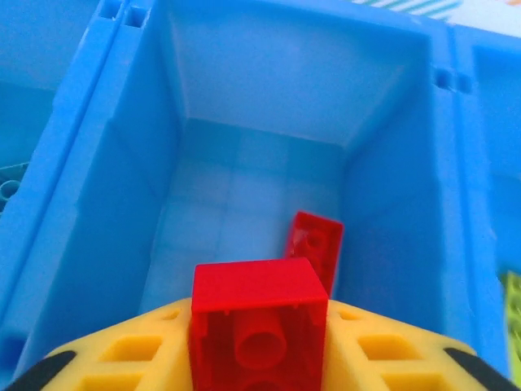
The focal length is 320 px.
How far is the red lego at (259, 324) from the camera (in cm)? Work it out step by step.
Real span ≈ 3.2 cm
Opposite edges: (190, 324), (325, 324)
Apparent span = 325 - 190 = 135 px
Distance from the camera = focal length * real span / apparent span = 320 * 3.2 / 135 = 7.6 cm
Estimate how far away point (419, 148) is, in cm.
14.7
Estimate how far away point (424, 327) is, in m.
0.120
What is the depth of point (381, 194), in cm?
17.7
